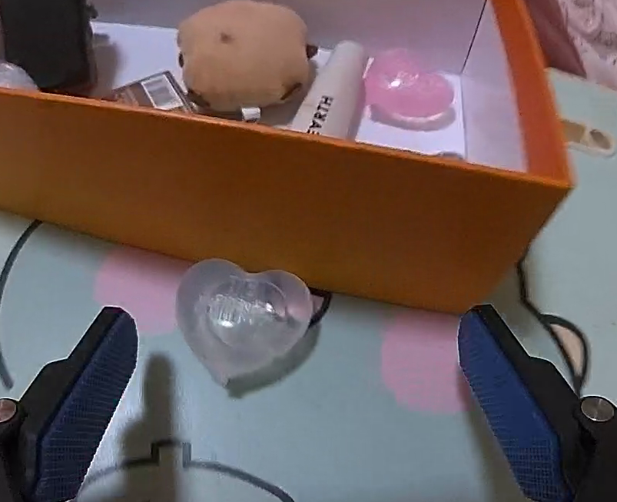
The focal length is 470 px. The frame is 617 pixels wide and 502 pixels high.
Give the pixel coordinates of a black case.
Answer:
(44,29)

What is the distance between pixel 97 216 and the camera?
129 millimetres

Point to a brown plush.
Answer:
[240,52]

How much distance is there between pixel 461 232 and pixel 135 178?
0.078 meters

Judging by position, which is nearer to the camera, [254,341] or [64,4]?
[254,341]

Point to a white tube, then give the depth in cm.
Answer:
[333,102], 16.3 cm

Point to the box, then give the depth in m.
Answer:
(221, 191), 0.105 m

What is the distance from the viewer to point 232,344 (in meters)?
0.122

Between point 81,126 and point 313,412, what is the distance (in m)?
0.094

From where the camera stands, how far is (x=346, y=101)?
0.167 m

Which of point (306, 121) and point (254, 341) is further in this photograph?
point (306, 121)

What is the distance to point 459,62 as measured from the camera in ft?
0.630

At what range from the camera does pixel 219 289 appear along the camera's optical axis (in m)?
0.126

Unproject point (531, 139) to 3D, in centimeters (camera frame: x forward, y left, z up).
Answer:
(11.1, -5.9, 2.8)

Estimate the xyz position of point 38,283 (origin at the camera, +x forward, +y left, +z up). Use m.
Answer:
(0.136, 0.088, -0.013)

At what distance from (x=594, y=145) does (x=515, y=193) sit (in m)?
0.142

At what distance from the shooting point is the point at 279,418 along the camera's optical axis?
12.4 cm

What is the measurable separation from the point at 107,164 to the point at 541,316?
140 millimetres

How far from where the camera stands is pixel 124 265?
143 millimetres

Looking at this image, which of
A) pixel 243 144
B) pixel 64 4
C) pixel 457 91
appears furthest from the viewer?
pixel 457 91

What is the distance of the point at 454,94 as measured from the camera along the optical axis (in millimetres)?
192
